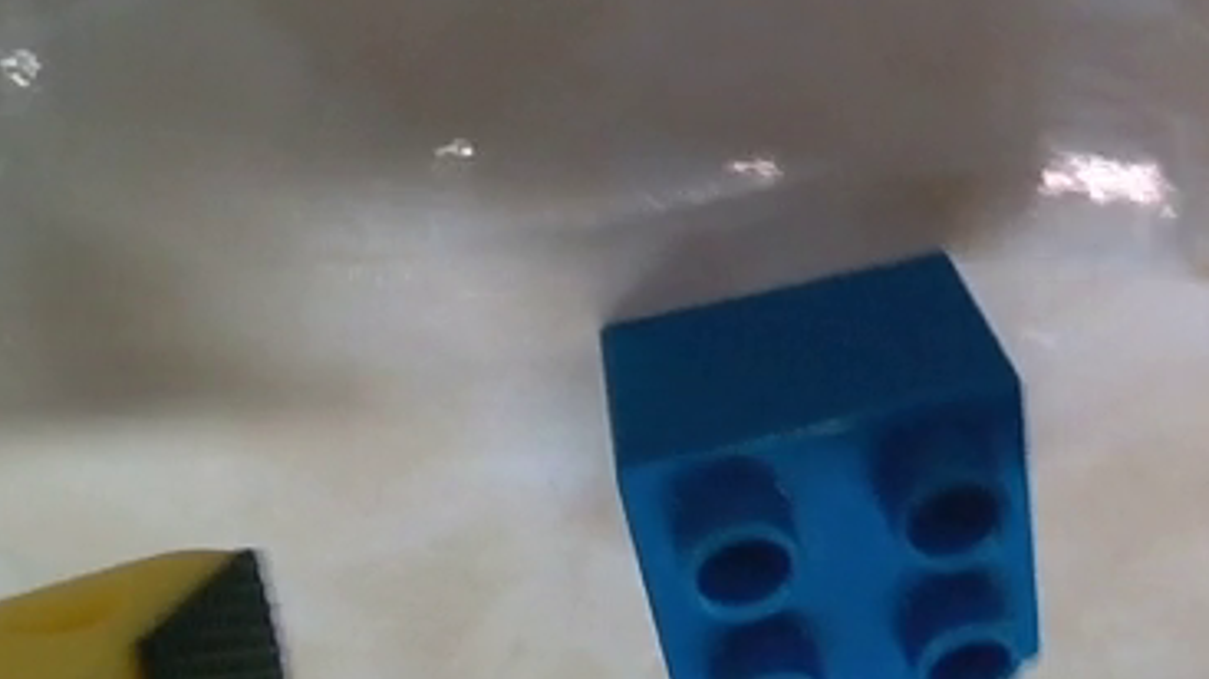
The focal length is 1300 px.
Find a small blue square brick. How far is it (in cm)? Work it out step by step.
Position in the image: (818, 502)
Endpoints: (636, 553), (1025, 467)
Apparent span = √((1025 − 636)² + (553 − 467)²) = 398 px
Real span ≈ 3.1 cm
Depth = focal length × real span / apparent span = 1300 × 3.1 / 398 = 10.1 cm
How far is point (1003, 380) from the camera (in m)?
0.099
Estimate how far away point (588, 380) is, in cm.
11.4
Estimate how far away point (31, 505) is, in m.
0.110
